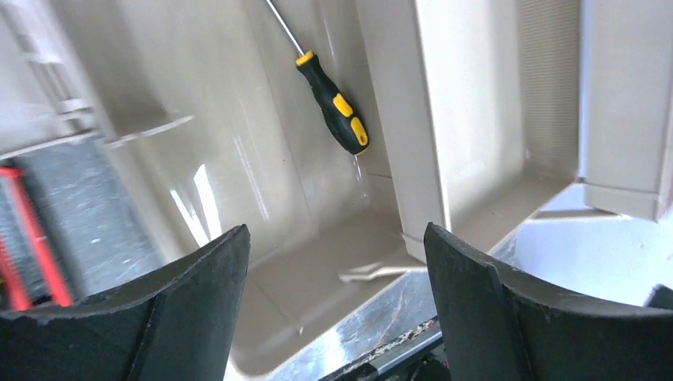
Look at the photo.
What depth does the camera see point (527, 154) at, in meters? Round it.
approximately 0.31 meters
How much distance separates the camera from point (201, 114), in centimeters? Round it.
approximately 27 centimeters
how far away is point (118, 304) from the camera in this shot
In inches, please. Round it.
approximately 3 inches
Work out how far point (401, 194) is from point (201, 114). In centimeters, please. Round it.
approximately 17 centimeters
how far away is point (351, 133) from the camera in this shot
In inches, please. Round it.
approximately 12 inches
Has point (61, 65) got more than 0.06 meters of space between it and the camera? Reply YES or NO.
YES
